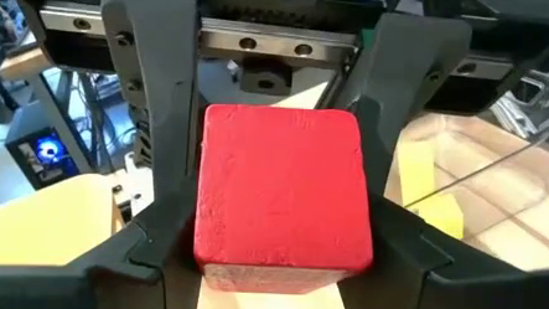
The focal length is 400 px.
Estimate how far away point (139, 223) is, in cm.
7.2
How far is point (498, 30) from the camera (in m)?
0.13
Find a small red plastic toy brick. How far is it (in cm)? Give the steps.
Position in the image: (281, 215)
Edge pixels: (199, 196), (367, 204)
Size in the image = √((367 - 199)² + (204 - 196)²) = 168 px
Actual size ≈ 3.1 cm
Depth = focal length × actual size / size in the image = 400 × 3.1 / 168 = 7.4 cm
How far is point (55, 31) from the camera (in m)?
0.16
